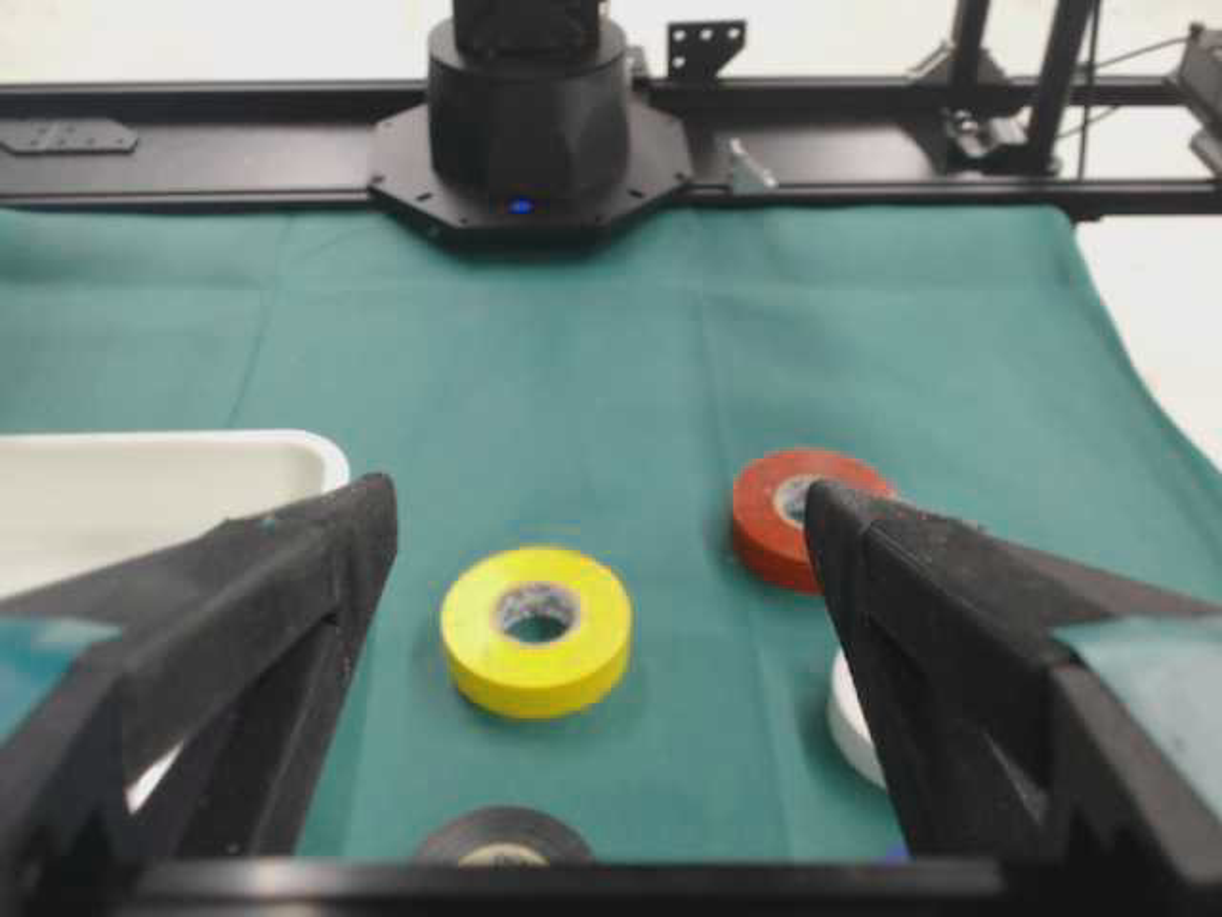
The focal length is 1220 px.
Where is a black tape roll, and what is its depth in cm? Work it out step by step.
Pixel: (503, 835)
Edge pixels: (428, 836), (581, 836)
Apparent size = 581 - 428 = 153 px
Real size: about 5.1 cm
Depth = focal length * real size / apparent size = 1220 * 5.1 / 153 = 40.7 cm
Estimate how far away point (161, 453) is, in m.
0.528
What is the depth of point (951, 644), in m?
0.117
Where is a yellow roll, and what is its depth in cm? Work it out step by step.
Pixel: (554, 587)
Edge pixels: (442, 633), (629, 633)
Apparent size = 629 - 442 = 187 px
Real size: about 7.3 cm
Depth = focal length * real size / apparent size = 1220 * 7.3 / 187 = 47.6 cm
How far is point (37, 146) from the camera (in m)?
0.841
